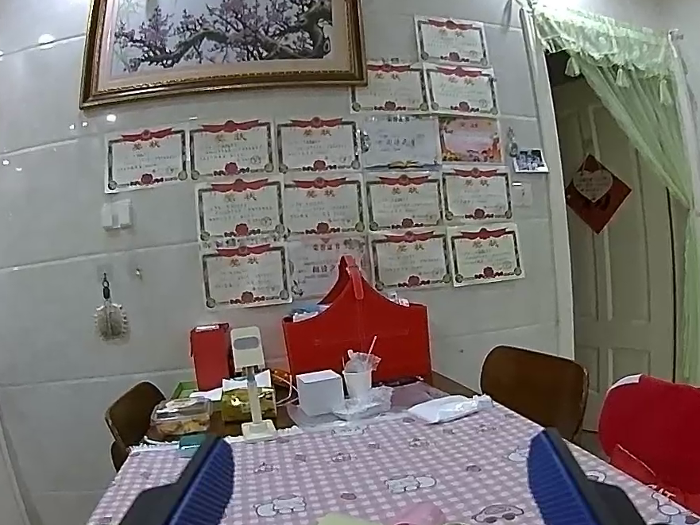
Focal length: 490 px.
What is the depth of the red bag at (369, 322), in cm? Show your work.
Actual size ~ 42.6 cm
Edges: (282, 322), (428, 322)
Size in pixels = 428 - 282 = 146 px
Distance from the camera = focal length * actual size / size in pixels = 490 * 42.6 / 146 = 143.0 cm
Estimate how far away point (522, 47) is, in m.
1.71
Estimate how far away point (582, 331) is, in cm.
264.9
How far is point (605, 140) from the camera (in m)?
2.33
